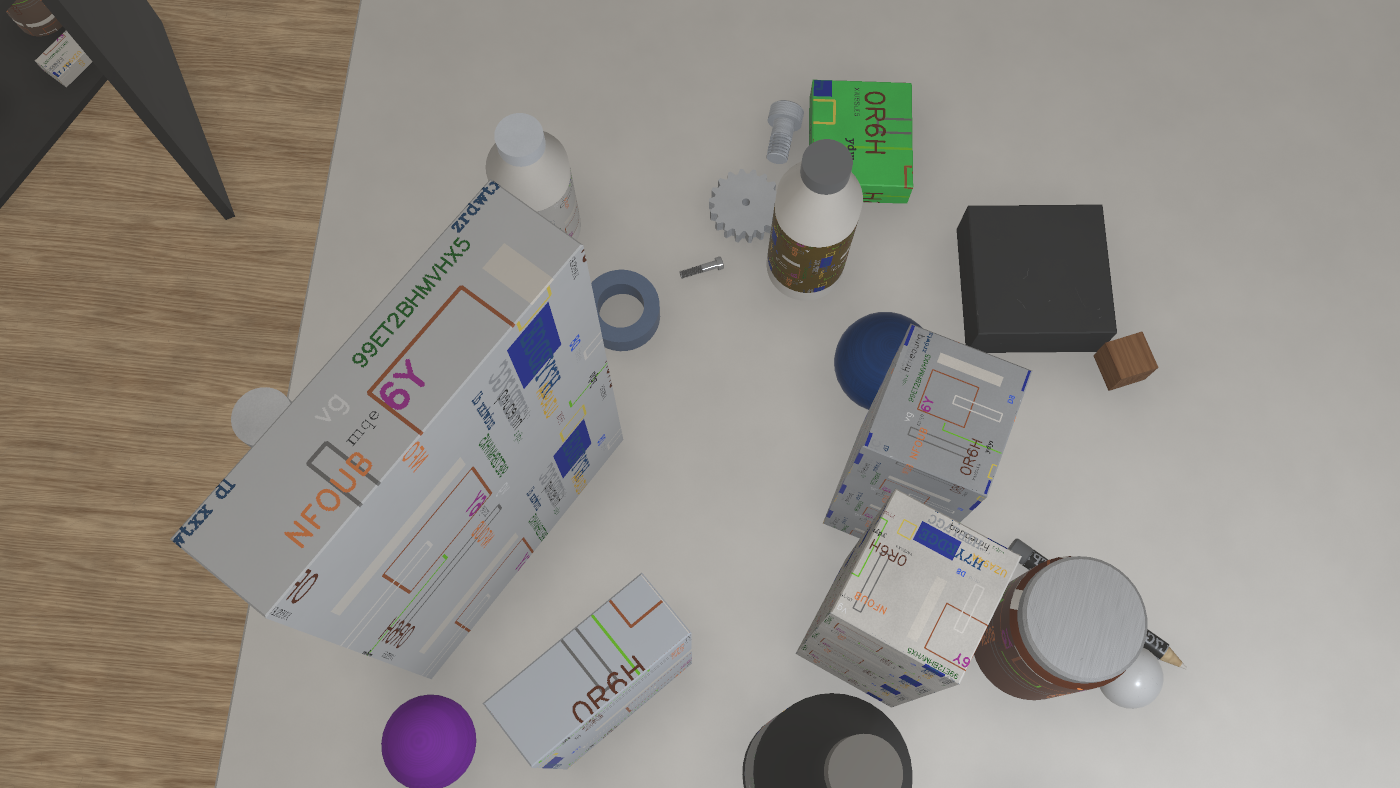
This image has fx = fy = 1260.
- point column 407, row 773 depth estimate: 74.4 centimeters
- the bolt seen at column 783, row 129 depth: 90.1 centimeters
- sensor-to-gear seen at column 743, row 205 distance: 89.2 centimeters
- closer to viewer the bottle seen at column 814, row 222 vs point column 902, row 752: point column 902, row 752
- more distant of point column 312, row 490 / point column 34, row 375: point column 34, row 375
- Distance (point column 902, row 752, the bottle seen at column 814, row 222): 32.4 centimeters
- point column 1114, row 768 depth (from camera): 79.4 centimeters
